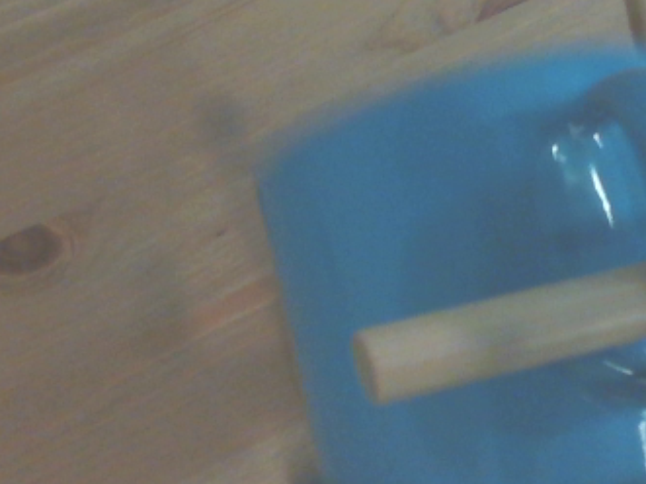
So how far away from us is the surface at column 0, row 348 in this picture? Roughly is fine. Answer: 37 centimetres
How much is the distance from the surface at column 73, row 209 to the surface at column 0, row 348? Roughly is fine. Answer: 5 centimetres
what is distance of the surface at column 80, row 354 to the camera
Roughly is fine. Answer: 37 centimetres
What depth does the camera see the surface at column 73, row 209 at? Roughly is fine. Answer: 38 centimetres
From where this photo was taken, how far away is the surface at column 211, row 285? Roughly is fine. Answer: 38 centimetres
I want to know how far the surface at column 47, row 311 is from the camera. Roughly is fine. Answer: 37 centimetres
Estimate the camera's range to the surface at column 75, row 162. Roughly is fine. Answer: 38 centimetres
